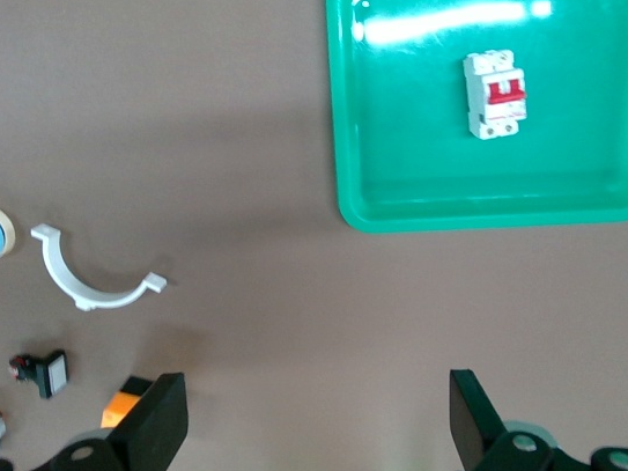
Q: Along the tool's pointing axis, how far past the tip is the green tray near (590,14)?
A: 288 mm
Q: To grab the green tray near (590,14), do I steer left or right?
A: right
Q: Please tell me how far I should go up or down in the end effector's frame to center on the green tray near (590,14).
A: up: 222 mm
